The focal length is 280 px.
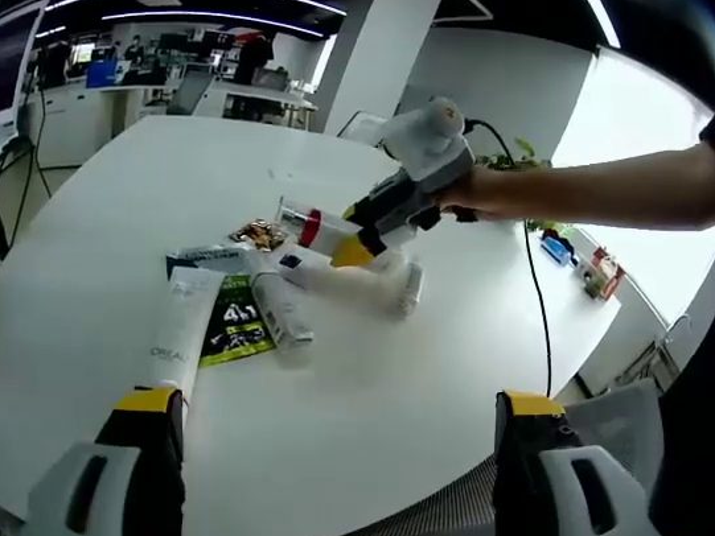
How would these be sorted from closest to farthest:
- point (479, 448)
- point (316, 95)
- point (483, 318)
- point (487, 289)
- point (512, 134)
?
point (479, 448), point (483, 318), point (487, 289), point (512, 134), point (316, 95)

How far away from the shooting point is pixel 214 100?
173.4cm

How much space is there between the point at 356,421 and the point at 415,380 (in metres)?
0.085

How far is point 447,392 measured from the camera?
0.887 feet

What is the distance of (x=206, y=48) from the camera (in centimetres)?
298.4

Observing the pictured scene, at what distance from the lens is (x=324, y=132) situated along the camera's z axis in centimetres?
270.8

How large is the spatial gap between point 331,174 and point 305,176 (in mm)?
86

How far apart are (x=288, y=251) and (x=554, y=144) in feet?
8.962

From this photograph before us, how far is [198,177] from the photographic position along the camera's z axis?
0.446 meters

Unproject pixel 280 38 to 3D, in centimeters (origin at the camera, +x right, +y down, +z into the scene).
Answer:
(-151.4, -483.5, 421.3)

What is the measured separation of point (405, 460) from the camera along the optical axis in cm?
19.5

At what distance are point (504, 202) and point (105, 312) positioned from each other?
0.407 m

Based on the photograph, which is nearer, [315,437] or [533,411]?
[533,411]

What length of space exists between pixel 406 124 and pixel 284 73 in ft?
12.552

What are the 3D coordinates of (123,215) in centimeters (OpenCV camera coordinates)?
(-33.6, -7.7, 29.2)

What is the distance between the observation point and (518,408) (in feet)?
0.267

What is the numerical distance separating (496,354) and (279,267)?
320 mm

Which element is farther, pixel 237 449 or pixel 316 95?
pixel 316 95

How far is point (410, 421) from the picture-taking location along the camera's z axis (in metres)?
0.229

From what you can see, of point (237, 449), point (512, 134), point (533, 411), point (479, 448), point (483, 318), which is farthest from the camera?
point (512, 134)

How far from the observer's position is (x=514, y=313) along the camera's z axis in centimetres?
46.4

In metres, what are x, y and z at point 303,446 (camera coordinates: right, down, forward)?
(-0.040, 0.138, 0.180)

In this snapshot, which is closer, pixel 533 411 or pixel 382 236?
pixel 533 411
